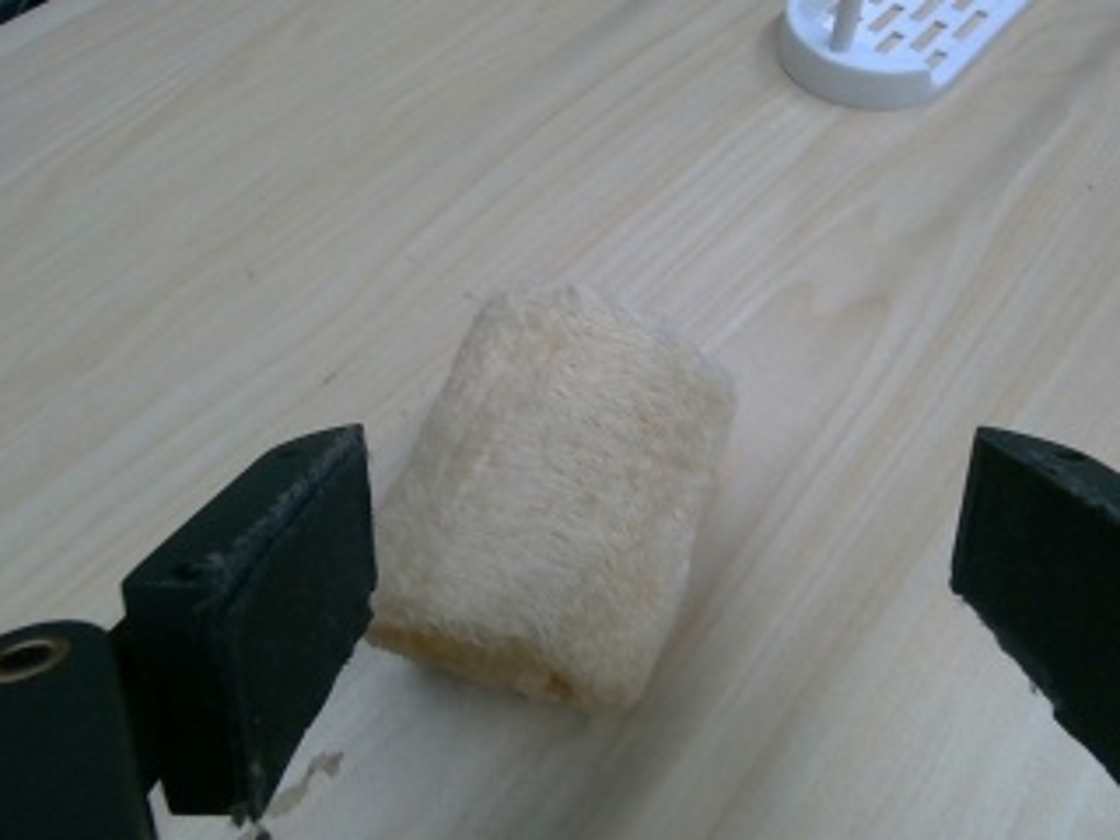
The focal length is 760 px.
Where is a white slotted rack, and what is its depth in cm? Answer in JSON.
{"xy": [887, 40], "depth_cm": 28.4}
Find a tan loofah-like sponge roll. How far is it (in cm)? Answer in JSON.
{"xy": [558, 495], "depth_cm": 13.7}
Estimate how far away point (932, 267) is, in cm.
23.2
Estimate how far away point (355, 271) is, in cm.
24.3
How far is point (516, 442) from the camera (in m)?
0.140
